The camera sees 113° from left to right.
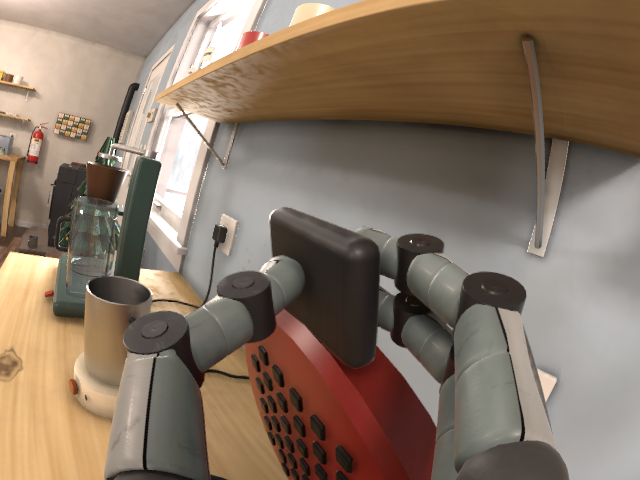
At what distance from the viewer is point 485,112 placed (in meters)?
0.30

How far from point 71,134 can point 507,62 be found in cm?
429.4

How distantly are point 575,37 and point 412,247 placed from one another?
0.585 feet

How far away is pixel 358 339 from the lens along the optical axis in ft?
0.34

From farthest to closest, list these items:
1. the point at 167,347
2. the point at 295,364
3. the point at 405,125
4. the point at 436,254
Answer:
the point at 405,125, the point at 295,364, the point at 436,254, the point at 167,347

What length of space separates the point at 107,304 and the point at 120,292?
0.290 feet

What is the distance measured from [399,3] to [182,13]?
2.78 m

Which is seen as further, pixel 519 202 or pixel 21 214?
pixel 21 214

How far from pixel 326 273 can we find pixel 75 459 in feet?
1.24

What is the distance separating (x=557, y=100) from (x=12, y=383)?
0.70 meters

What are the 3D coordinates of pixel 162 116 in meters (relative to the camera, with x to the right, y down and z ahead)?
(-0.886, -0.695, 1.585)

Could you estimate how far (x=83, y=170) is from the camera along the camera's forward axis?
2.69 meters

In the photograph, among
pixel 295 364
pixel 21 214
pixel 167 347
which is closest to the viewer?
pixel 167 347

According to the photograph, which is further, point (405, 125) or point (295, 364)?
point (405, 125)

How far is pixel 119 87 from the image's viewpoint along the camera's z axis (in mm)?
3202

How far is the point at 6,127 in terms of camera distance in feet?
7.76

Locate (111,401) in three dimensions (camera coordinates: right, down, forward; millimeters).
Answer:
(-263, 204, 314)

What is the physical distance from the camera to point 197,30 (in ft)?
5.02

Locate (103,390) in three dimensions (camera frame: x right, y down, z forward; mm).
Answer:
(-272, 189, 313)

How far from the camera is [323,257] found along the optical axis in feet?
0.35

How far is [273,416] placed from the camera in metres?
0.20

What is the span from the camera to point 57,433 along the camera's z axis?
0.803 ft

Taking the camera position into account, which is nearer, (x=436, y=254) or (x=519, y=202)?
(x=436, y=254)
